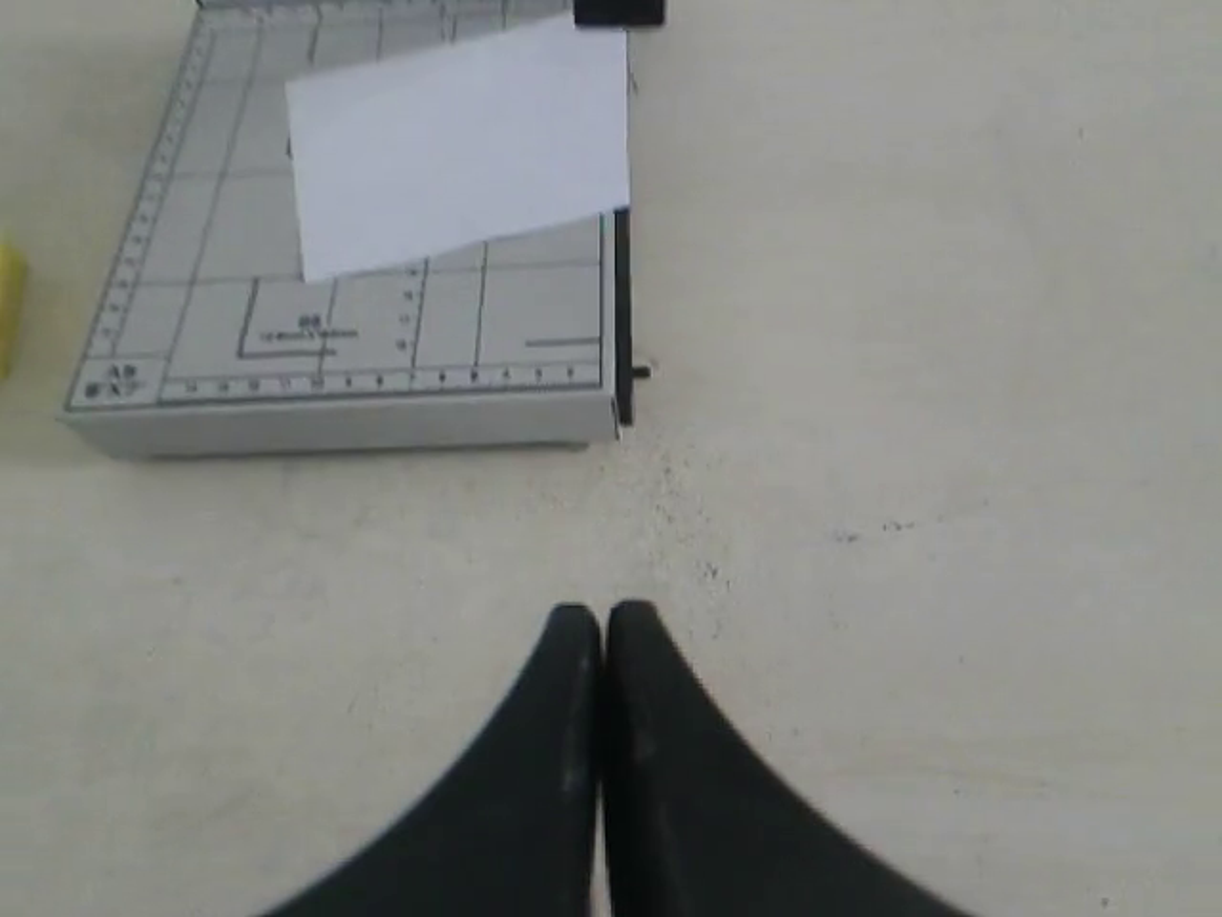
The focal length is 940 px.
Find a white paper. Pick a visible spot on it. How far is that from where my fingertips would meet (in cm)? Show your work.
Where the fingertips would meet: pixel (603, 670), depth ≈ 12.0 cm
White paper: pixel (440, 151), depth ≈ 34.5 cm
Ahead = object depth - fingertip depth = 34.5 - 12.0 = 22.5 cm
Right of the fingertips ≈ -6.1 cm
Down from the fingertips ≈ -13.0 cm
Straight-line distance = √(ahead² + right² + down²) = √(22.5² + (-6.1)² + (-13.0)²) = 26.7 cm
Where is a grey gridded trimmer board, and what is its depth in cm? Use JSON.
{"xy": [482, 344], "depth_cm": 29.8}
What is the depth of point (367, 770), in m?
0.27
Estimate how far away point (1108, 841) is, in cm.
24.7
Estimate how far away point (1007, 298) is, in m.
0.33
